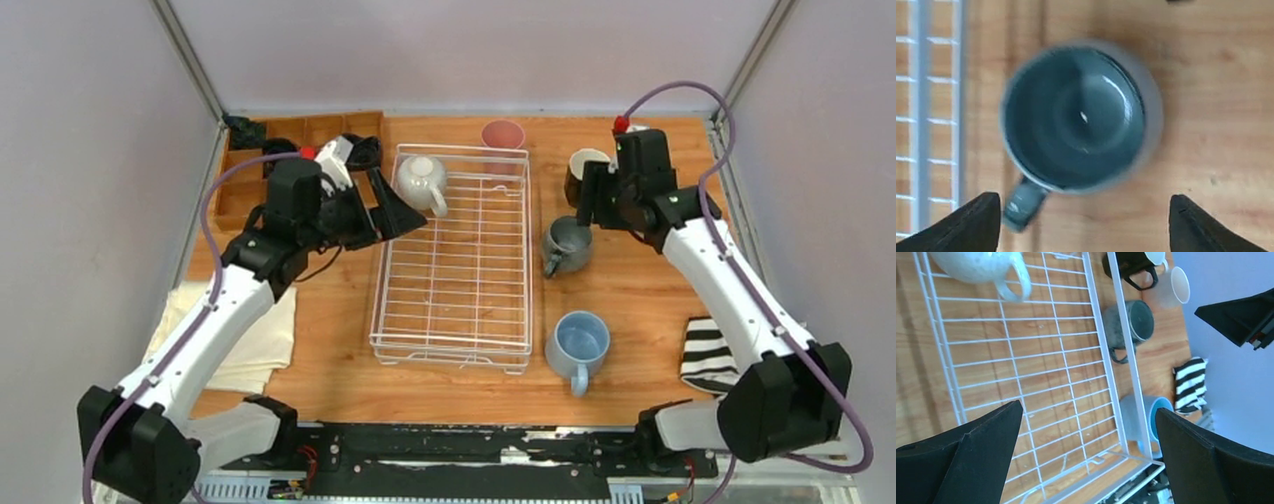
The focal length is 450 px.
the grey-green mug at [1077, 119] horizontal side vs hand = left
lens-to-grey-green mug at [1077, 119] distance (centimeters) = 32
